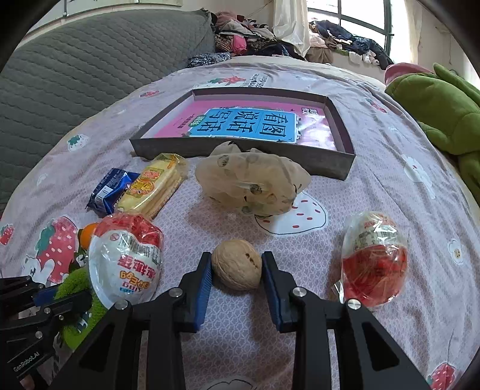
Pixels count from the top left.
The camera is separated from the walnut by 10.3 centimeters.
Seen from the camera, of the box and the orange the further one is the box.
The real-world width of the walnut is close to 3.0 centimeters.
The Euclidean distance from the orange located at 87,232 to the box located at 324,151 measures 24.7 centimeters.
